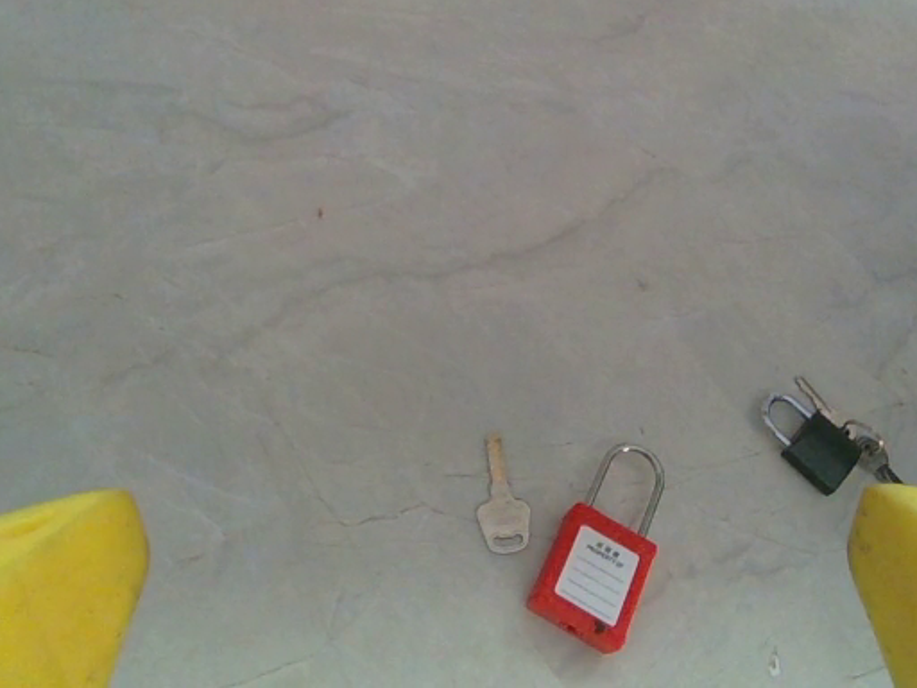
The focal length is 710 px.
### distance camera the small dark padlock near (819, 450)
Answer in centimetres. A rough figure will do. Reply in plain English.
Along the camera's viewing axis, the small dark padlock near (819, 450) is 34 centimetres out.

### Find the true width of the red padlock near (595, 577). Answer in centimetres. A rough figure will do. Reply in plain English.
The red padlock near (595, 577) has a width of 4 centimetres.

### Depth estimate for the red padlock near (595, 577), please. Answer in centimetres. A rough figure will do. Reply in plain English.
The depth of the red padlock near (595, 577) is 28 centimetres.

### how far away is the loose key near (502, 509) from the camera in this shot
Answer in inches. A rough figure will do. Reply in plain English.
The loose key near (502, 509) is at a depth of 12 inches.

